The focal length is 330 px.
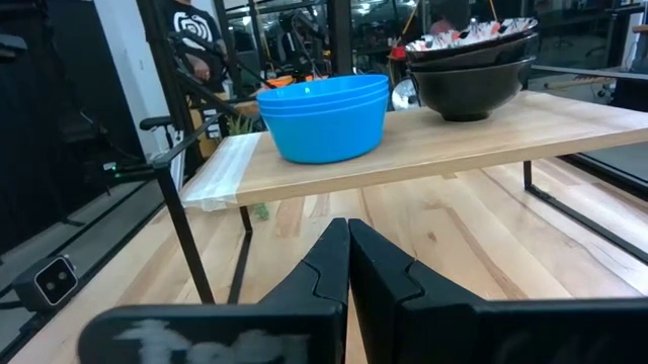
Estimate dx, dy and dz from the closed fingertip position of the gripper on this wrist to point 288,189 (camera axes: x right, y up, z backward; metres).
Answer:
(-0.039, 0.013, -0.149)

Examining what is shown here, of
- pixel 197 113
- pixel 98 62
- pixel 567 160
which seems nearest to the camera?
pixel 567 160

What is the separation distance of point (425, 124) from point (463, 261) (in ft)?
0.519

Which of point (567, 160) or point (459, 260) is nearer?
point (459, 260)

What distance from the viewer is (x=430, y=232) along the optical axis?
0.431 meters

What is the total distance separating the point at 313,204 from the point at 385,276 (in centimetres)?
48.3

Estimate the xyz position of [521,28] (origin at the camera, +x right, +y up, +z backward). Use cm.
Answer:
(17.3, 13.5, -28.3)

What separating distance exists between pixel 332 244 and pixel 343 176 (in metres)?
0.176

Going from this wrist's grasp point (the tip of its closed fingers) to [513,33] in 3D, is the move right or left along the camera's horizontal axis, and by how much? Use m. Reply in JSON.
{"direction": "right", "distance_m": 0.149}

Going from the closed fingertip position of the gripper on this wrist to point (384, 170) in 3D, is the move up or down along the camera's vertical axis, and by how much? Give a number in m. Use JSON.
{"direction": "up", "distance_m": 0.028}

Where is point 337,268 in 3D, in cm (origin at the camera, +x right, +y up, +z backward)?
(0.3, -1.8, -7.0)

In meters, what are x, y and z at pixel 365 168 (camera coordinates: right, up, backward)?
(0.033, 0.012, -0.266)

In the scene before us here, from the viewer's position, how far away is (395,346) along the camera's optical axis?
64mm

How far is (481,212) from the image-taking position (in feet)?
1.493

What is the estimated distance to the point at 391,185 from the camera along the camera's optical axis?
1.890 feet

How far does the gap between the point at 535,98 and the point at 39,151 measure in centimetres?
174.5

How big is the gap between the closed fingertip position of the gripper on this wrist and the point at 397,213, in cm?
38.9

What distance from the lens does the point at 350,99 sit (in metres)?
0.258

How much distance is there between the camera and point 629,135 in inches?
10.05

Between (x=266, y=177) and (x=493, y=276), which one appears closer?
(x=266, y=177)

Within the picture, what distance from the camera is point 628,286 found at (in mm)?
302

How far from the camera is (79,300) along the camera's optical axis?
15.50 inches

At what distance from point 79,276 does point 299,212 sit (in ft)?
1.050

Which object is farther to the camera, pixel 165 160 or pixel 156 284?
pixel 156 284

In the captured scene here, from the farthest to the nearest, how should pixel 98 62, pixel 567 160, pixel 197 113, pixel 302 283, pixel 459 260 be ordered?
pixel 98 62, pixel 197 113, pixel 567 160, pixel 459 260, pixel 302 283

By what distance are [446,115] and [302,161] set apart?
0.170 m

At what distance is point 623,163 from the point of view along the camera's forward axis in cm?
51.3
